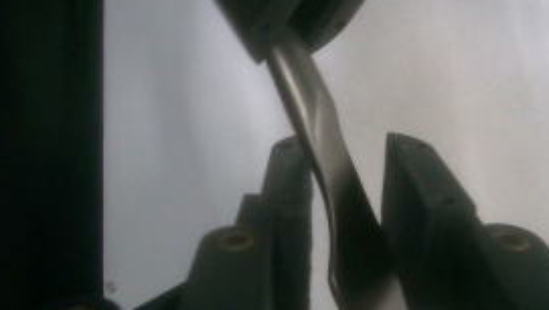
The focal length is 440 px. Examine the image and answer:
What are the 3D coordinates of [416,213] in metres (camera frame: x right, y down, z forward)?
(0.025, 0.010, 0.077)

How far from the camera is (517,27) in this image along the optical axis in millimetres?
206

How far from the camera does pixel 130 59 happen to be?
0.151 metres

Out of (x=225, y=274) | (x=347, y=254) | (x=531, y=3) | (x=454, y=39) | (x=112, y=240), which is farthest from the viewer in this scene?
(x=531, y=3)

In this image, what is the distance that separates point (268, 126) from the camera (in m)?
0.159

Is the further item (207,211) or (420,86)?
(420,86)

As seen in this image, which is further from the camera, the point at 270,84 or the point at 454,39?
the point at 454,39

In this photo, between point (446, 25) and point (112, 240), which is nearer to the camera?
point (112, 240)

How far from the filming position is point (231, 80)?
0.159 m

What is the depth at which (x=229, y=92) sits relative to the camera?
0.158 meters

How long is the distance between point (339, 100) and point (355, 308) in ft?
0.320

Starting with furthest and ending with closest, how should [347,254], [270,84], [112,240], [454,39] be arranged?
[454,39] → [270,84] → [112,240] → [347,254]

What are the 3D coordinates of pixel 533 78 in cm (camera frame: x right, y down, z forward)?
(12.5, -3.7, 20.2)

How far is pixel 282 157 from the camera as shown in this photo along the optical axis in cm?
9.0

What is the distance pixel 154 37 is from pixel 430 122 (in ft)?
0.368

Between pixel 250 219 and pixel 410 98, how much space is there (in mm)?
125

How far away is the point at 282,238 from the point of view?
74 millimetres

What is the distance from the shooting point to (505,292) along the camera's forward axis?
5.6cm

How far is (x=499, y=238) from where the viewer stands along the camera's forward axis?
6.7 cm

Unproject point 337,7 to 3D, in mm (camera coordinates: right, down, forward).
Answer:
(13, -31, 91)

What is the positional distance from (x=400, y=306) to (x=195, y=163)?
0.092 m

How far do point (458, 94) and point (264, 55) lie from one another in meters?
0.126

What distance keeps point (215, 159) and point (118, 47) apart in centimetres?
5.0
